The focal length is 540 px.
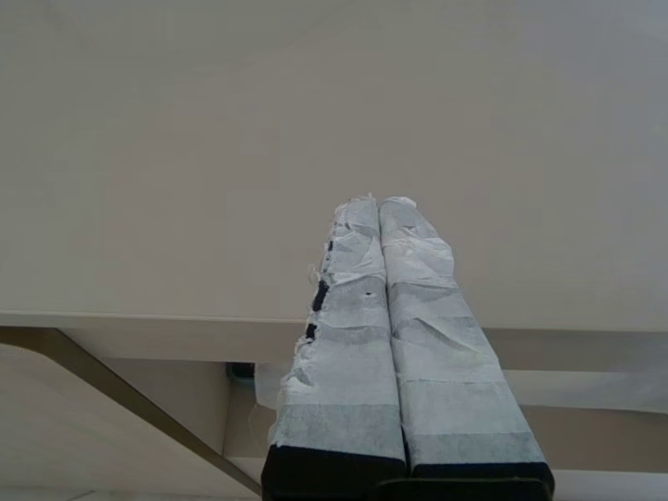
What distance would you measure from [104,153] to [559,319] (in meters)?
0.249

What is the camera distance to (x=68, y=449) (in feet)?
1.254

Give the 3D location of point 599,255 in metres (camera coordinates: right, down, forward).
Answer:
(0.125, 0.002, 0.250)

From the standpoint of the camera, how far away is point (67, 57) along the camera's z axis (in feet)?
1.125

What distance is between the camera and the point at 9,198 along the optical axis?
0.915 ft

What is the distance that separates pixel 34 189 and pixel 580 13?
0.352 m

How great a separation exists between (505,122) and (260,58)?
15.5cm

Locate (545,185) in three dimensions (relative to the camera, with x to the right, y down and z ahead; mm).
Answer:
(109, -33, 274)

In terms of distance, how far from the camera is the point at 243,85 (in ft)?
1.058

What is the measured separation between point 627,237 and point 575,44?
0.146 m

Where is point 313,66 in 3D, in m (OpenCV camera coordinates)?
(-0.012, -0.114, 0.330)

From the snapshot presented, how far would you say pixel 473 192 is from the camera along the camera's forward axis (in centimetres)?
27.2

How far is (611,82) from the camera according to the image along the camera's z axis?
0.313 metres

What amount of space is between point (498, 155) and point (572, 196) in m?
0.043

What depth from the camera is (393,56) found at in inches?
13.09

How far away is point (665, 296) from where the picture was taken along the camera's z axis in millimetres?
237

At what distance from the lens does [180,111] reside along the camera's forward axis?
312 millimetres

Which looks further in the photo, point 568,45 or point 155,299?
point 568,45

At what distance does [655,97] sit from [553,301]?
6.20 inches
